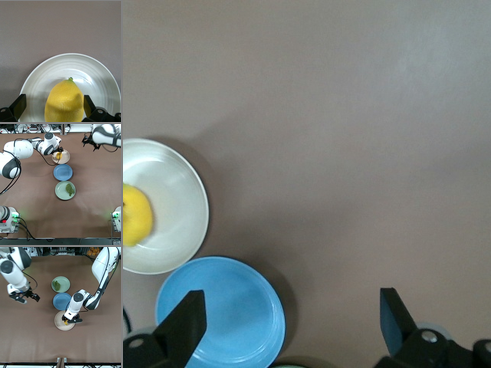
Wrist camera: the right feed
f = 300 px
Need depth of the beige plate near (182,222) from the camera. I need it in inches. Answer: The distance from the camera to the beige plate near (182,222) is 17.2 in.
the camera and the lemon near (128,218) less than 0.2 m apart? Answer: no
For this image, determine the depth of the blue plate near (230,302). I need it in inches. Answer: The depth of the blue plate near (230,302) is 17.5 in.
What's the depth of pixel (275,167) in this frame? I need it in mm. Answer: The camera is separated from pixel (275,167) by 416 mm.
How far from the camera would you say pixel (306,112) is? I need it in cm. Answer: In camera coordinates, pixel (306,112) has a depth of 40.3 cm.
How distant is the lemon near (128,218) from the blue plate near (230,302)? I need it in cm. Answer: The segment joining the blue plate near (230,302) and the lemon near (128,218) has a length of 18.8 cm.
